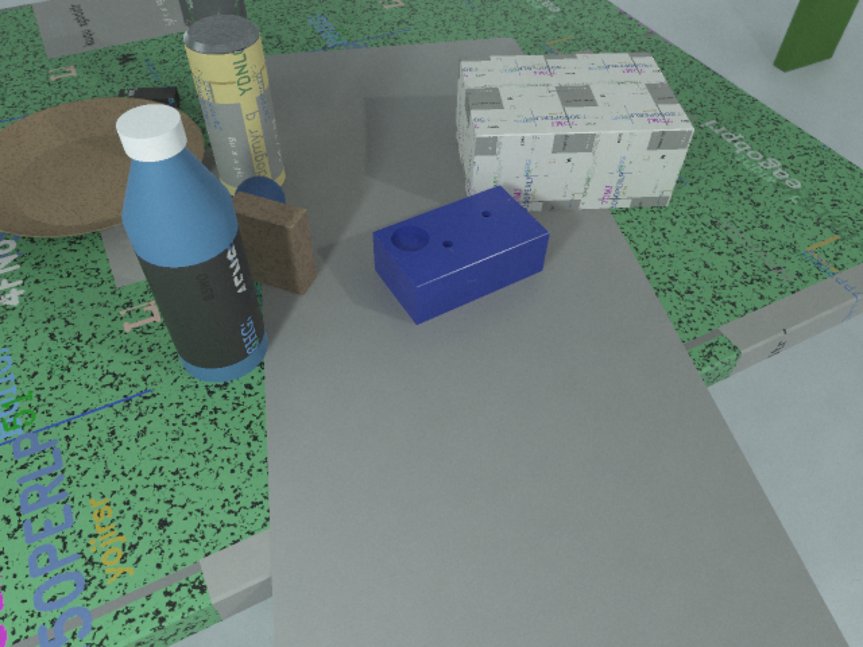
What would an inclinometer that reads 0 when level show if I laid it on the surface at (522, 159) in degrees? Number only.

90

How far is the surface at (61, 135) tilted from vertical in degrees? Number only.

64

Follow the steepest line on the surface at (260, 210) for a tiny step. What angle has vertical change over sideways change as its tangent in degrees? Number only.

1

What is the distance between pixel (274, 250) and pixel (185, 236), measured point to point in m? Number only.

0.12

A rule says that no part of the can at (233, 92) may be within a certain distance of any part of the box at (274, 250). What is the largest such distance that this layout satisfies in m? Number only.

0.07

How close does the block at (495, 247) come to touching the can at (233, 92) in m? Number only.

0.12

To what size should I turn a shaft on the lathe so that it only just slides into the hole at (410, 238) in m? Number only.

0.03

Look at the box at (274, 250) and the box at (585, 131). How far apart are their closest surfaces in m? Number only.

0.14

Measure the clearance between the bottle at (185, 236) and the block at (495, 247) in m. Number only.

0.09

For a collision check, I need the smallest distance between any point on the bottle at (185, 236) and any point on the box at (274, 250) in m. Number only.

0.03

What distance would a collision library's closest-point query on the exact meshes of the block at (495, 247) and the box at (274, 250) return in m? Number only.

0.04

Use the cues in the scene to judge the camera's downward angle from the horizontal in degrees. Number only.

49

